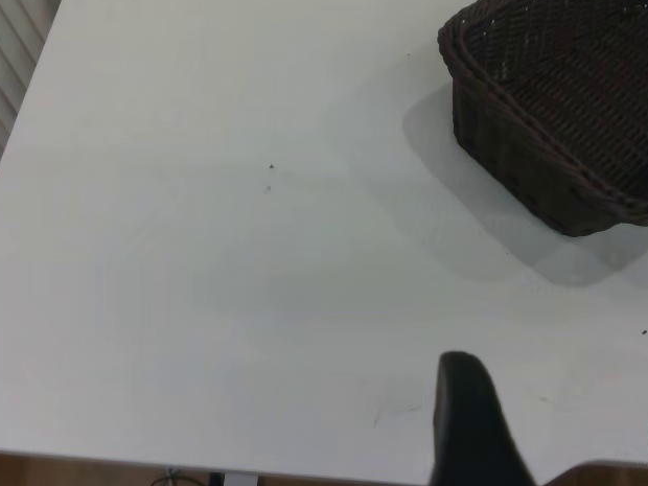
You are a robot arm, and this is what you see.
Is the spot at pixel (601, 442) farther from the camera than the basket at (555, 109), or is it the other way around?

basket at (555, 109)

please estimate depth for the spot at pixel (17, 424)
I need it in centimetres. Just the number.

41.1

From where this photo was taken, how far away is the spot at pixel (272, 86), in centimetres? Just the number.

53.8

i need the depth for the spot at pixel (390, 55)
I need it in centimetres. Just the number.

55.3

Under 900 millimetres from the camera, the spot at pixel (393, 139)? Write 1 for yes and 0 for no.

1

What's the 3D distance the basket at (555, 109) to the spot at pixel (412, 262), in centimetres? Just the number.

18.2

